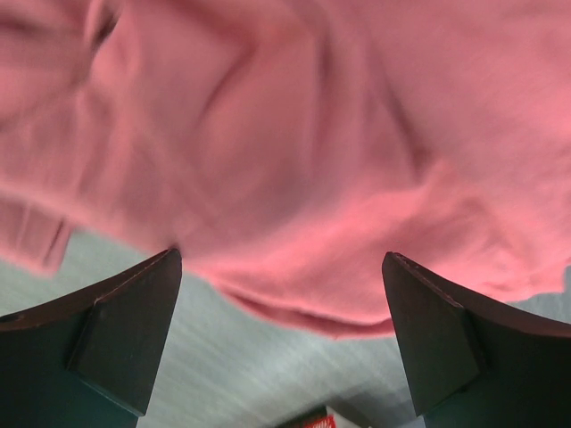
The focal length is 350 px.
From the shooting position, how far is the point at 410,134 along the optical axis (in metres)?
0.16

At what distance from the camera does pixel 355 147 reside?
0.16 m

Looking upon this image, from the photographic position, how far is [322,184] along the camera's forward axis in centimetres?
15.9

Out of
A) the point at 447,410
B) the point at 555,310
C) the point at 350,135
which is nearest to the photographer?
the point at 447,410

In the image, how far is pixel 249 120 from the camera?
14.5 cm

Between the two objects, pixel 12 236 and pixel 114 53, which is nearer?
pixel 114 53

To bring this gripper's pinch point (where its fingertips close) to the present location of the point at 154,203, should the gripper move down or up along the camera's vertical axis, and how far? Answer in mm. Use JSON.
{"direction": "up", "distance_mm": 22}

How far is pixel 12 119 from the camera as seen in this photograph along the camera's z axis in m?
0.14

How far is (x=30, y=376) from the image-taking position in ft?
0.20

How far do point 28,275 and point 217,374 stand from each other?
0.467 feet

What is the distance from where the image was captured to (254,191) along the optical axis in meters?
0.16

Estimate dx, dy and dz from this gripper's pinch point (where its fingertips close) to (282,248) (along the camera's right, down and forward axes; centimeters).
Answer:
(0.1, -0.1, 2.8)

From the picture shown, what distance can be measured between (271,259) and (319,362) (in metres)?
0.13

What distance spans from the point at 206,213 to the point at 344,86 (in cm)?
8.3

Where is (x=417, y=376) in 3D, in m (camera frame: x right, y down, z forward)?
(0.041, 0.051, 0.109)

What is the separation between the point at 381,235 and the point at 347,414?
0.21 m

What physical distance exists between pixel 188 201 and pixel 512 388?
13.4 centimetres

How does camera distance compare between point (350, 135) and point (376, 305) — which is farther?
point (376, 305)

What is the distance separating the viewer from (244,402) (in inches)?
11.26

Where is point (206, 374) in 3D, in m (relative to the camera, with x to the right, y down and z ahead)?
(-0.060, 0.119, 0.257)

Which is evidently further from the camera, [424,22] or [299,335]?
[299,335]

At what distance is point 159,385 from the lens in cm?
25.9

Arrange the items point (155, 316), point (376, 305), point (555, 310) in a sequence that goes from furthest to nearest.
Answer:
point (555, 310) → point (376, 305) → point (155, 316)

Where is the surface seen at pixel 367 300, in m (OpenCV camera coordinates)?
(0.047, 0.051, 0.203)

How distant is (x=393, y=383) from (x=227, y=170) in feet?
0.82

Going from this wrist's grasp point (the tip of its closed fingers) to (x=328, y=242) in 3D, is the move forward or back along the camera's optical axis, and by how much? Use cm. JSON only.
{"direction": "forward", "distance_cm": 3.8}

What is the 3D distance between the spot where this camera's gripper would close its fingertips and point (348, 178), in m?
0.05
